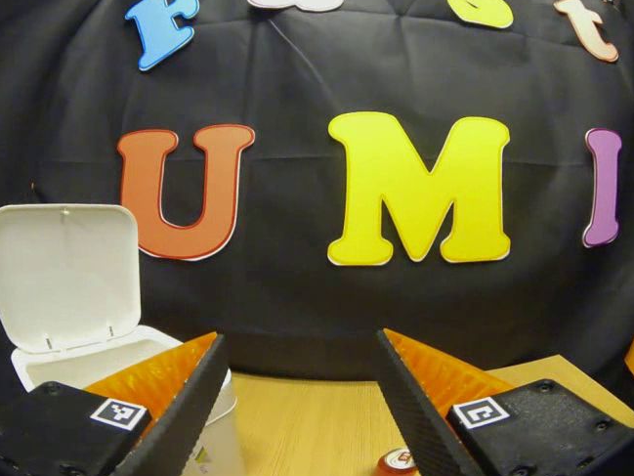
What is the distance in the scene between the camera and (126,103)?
21.20 inches

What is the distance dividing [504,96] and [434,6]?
31.7cm

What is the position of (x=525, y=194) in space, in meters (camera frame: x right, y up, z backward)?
(0.388, 0.082, -0.484)

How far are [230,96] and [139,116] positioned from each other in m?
0.210

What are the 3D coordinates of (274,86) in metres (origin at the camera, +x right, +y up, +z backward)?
(-0.082, 0.329, -0.533)

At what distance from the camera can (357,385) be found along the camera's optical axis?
62.5 cm

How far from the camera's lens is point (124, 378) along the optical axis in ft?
0.300

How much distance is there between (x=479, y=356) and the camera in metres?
0.563

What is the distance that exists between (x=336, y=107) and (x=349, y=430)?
2.206ft

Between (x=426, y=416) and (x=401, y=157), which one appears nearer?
(x=426, y=416)

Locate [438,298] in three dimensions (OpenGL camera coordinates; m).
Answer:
(0.220, -0.129, -0.533)

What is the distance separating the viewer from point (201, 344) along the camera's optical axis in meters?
0.133

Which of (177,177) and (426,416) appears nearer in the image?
(426,416)

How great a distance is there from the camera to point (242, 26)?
1.728 ft

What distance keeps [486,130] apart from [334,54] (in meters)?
0.344

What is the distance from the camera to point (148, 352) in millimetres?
337

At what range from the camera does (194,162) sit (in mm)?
542

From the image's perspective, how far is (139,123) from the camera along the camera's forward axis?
541 mm

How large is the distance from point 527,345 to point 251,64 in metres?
0.924

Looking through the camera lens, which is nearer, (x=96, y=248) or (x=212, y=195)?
(x=96, y=248)

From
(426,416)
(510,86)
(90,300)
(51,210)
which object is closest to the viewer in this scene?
(426,416)

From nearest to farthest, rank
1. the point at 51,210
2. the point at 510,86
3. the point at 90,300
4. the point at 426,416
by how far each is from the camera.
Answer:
the point at 426,416, the point at 51,210, the point at 90,300, the point at 510,86

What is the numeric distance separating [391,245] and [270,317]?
0.866 feet
